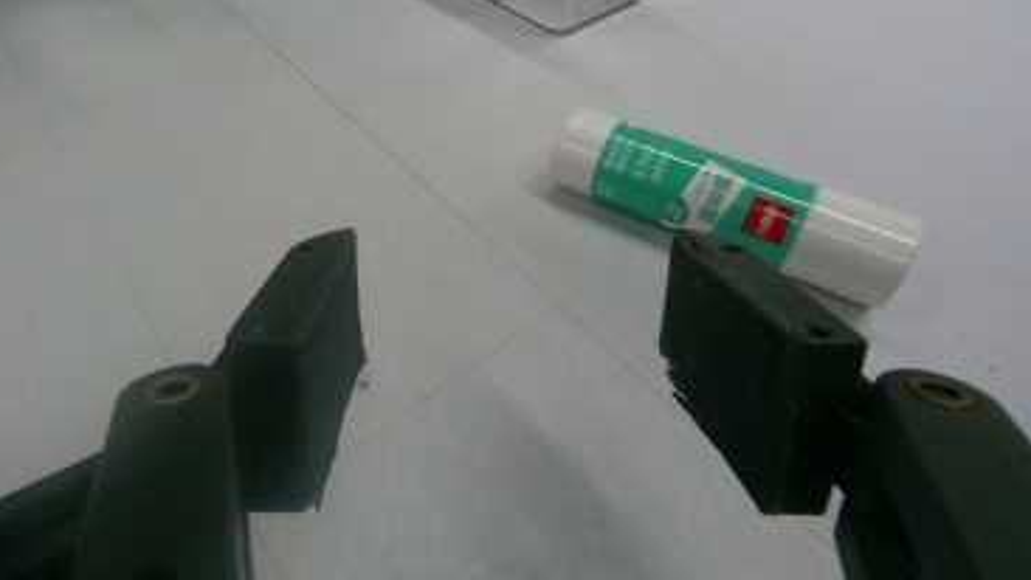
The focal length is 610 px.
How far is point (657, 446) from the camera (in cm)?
14.2
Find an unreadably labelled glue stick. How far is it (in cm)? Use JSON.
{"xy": [838, 240], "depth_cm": 15.5}
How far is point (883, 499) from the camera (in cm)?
6.2
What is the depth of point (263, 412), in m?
0.071
